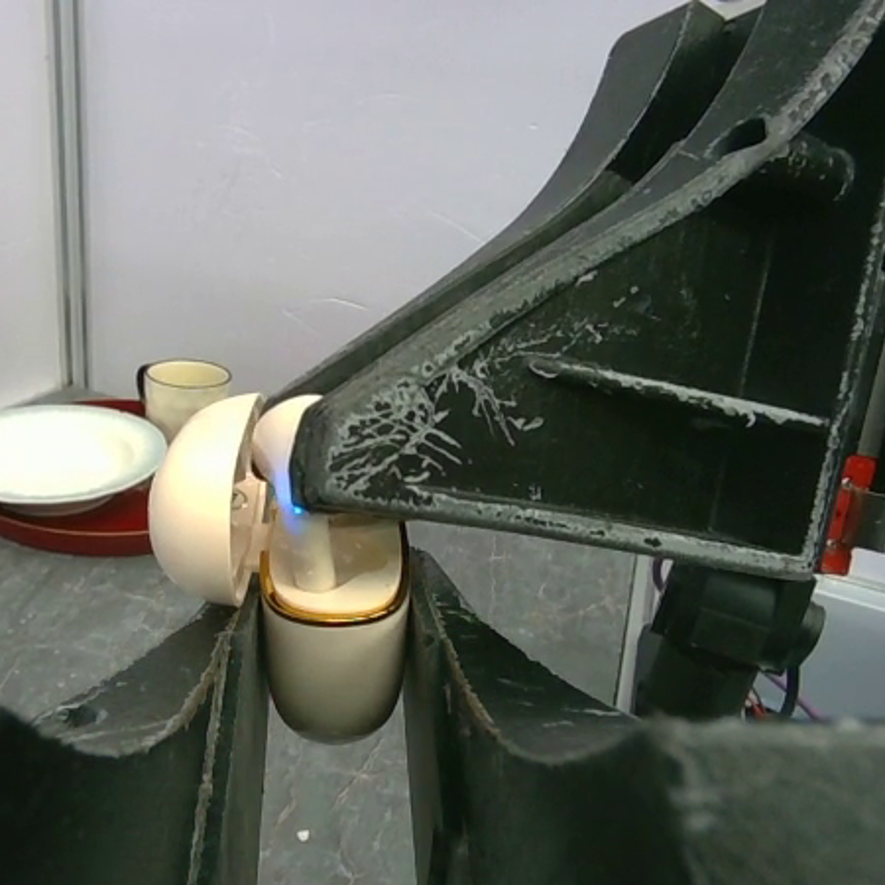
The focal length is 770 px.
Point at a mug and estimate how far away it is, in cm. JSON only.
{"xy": [174, 388], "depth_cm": 76.7}
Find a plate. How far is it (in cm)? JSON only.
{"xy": [44, 461], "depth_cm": 74.0}
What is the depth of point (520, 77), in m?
0.70
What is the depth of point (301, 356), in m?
0.89
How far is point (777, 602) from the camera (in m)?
0.44
